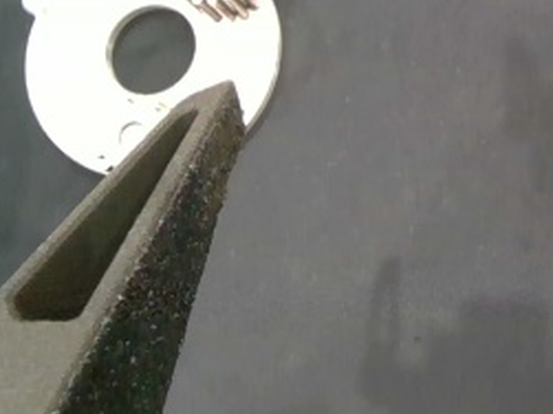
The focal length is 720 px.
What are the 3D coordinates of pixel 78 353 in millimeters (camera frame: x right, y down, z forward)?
(-19, 15, 82)

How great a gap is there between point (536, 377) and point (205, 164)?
0.27 m

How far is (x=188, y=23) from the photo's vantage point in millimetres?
402

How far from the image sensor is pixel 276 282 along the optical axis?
373 mm

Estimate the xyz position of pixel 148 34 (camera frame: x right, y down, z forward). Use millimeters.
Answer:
(-67, -95, 409)

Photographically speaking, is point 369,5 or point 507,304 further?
point 369,5

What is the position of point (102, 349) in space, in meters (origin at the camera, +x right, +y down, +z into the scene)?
(-0.018, 0.015, 0.084)

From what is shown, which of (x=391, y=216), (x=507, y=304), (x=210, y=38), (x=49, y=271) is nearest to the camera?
(x=49, y=271)

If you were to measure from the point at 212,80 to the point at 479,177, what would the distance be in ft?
0.49

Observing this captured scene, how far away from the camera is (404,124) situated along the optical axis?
0.36 m

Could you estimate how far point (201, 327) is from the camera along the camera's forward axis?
38.2 centimetres

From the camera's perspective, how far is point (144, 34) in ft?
1.34

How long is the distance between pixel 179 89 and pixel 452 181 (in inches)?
5.98

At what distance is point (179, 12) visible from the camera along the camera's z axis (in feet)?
1.32

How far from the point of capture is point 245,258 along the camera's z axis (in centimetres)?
37.9

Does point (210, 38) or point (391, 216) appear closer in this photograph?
point (391, 216)

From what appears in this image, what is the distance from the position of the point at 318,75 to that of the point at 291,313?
0.12 metres

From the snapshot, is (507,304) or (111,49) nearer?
(507,304)

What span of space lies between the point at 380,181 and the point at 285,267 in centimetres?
6.4

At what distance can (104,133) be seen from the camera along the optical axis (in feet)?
1.32

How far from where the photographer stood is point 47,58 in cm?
41.8

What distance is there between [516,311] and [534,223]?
0.143 feet

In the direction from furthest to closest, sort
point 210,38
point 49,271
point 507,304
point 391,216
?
point 210,38
point 391,216
point 507,304
point 49,271
